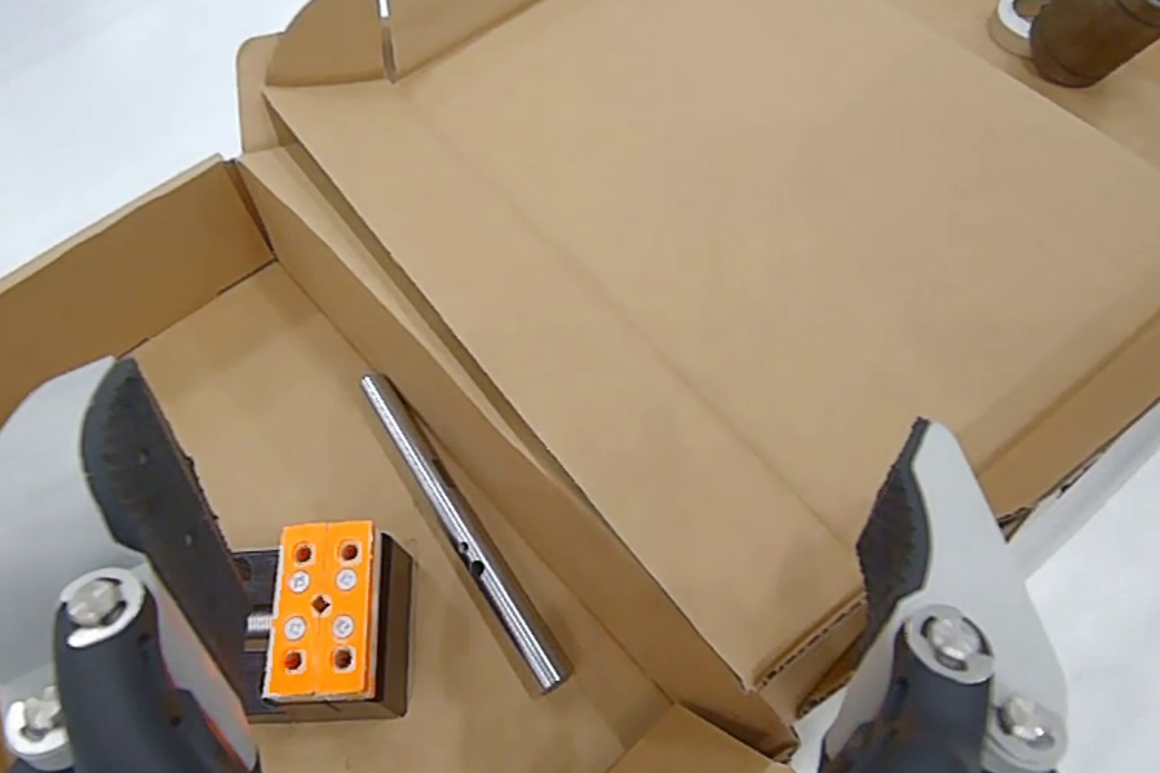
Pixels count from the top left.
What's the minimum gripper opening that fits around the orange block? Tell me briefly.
Best guess: 3.3 cm.
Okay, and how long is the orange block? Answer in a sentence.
It's 5.5 cm long.
